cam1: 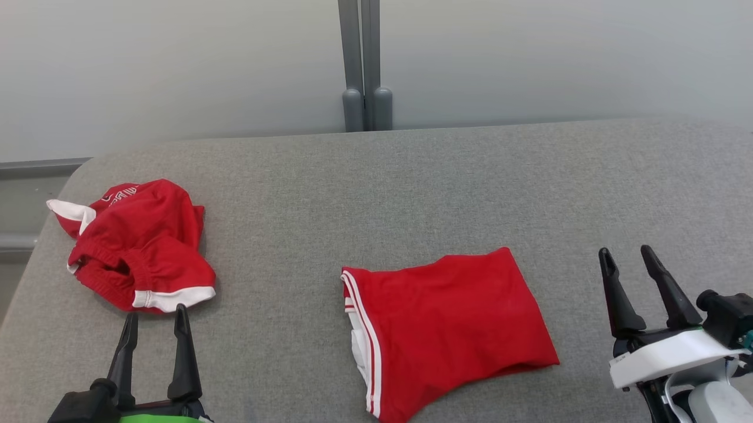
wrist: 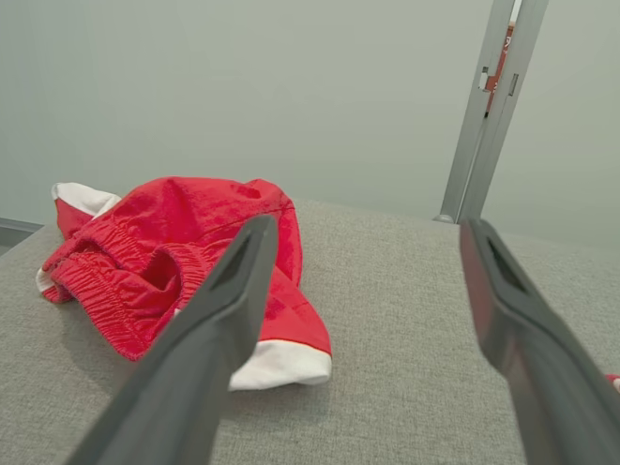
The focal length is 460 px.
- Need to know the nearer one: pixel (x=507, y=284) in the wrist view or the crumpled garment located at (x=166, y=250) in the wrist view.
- Pixel (x=507, y=284) in the wrist view.
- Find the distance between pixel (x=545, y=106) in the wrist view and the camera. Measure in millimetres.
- 698 millimeters.
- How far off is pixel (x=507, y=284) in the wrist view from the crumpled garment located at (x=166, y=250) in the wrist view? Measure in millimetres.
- 218 millimeters.
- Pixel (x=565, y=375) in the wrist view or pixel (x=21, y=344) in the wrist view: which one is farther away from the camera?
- Pixel (x=21, y=344) in the wrist view.
